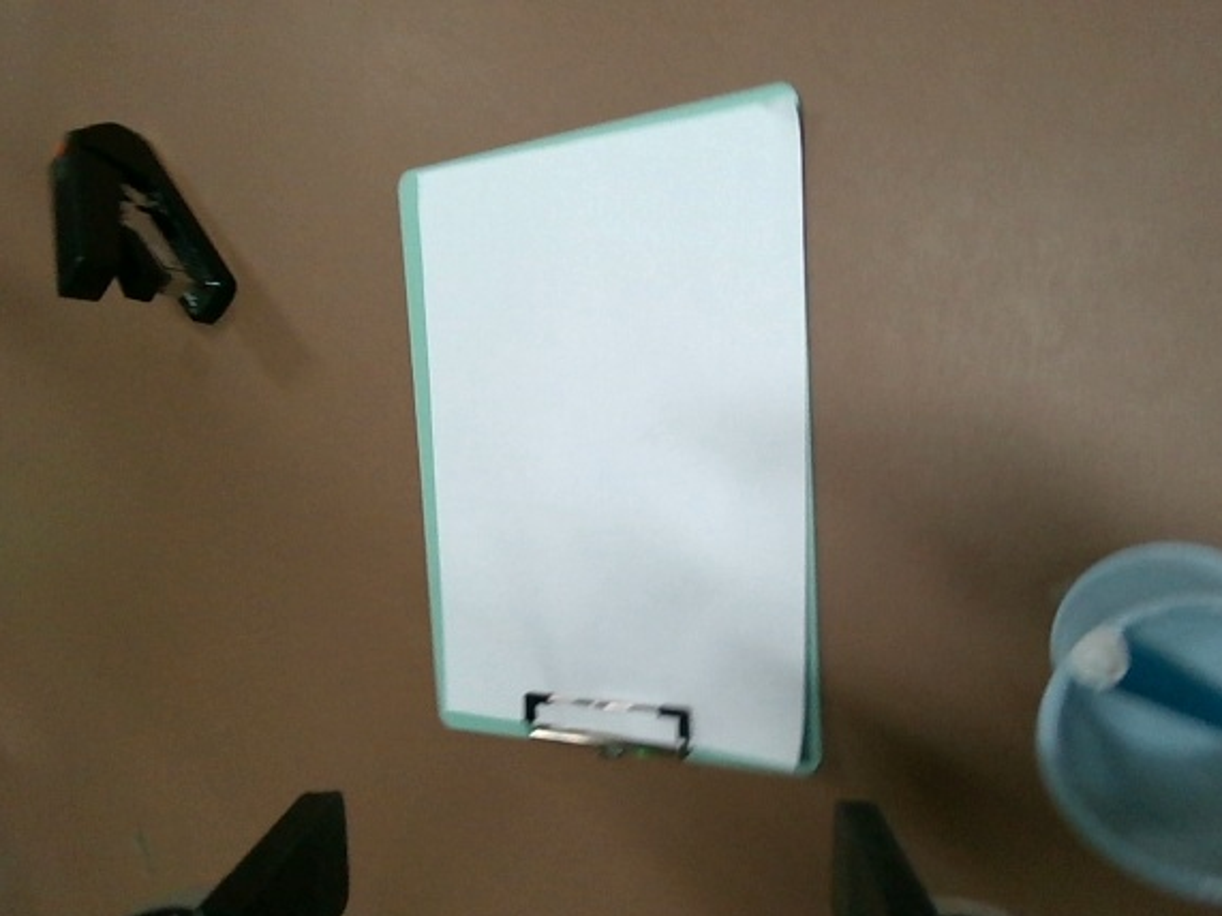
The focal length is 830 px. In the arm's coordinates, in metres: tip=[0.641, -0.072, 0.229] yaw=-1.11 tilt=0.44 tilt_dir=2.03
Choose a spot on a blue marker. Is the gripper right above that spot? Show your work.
Blue marker: at (1171, 675)
Spot straight below the gripper: (841, 594)
Offset right in the picture ≈ 0.120 m
Offset up in the picture ≈ -0.006 m
Picture right, in the arm's axes = (cos(yaw), sin(yaw)) = (cos(-1.11), sin(-1.11)) = (0.445, -0.896)
Picture up, in the arm's axes = (-sin(yaw), cos(yaw)) = (0.896, 0.445)
Move = offset right × picture right + offset up × picture up = 0.120 × (0.445, -0.896) + (-0.006) × (0.896, 0.445) = (0.048, -0.110) m
Goal = tip + move = (0.641, -0.072) + (0.048, -0.110) = (0.689, -0.182) m
Length of the move = √(0.048² + (-0.110)²) = 0.120 m
Lined up (within 0.02 m)? 0.120 ≥ 0.02, so no
